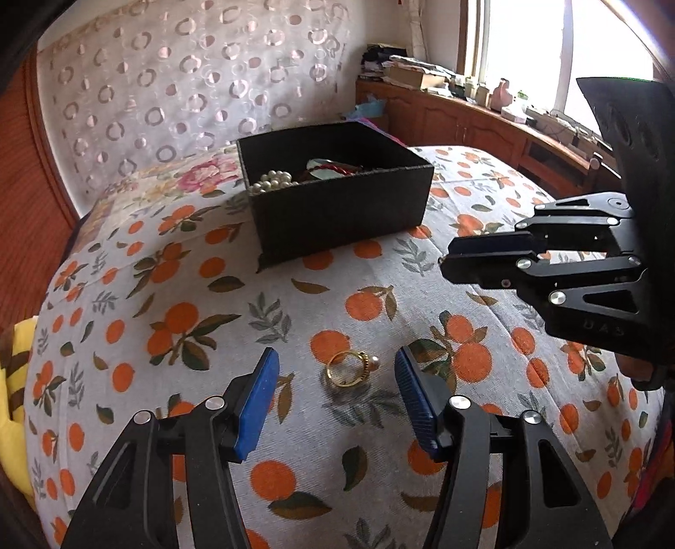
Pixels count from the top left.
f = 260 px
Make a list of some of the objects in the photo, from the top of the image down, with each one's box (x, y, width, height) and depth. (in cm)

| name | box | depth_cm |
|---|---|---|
| pink vase | [490, 79, 23, 33] | 97.3 |
| wooden cabinet | [386, 96, 33, 48] | 149.5 |
| wooden cabinet | [416, 106, 48, 40] | 130.2 |
| wooden cabinet | [463, 114, 63, 52] | 96.1 |
| black box | [237, 122, 197, 145] | 16.8 |
| white pearl bracelet | [249, 170, 50, 26] | 19.9 |
| gold pearl ring | [326, 350, 54, 38] | 13.1 |

